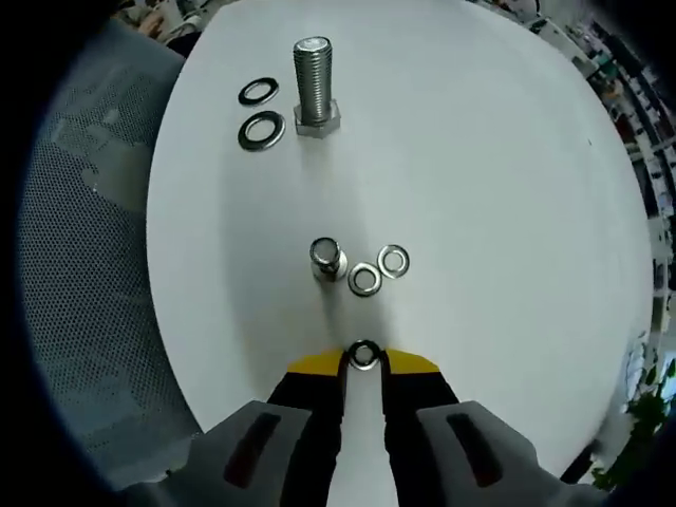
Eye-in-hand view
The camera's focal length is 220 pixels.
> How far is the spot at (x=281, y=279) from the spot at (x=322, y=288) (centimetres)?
2.4
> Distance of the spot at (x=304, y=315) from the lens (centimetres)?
12.2
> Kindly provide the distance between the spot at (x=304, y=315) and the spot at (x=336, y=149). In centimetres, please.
10.5
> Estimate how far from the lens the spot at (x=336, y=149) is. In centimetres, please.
13.5
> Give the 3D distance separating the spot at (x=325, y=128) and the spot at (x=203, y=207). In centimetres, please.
9.7
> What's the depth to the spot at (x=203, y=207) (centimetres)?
12.4
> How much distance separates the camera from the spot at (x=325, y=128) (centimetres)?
12.8
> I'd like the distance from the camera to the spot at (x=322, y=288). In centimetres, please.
12.5
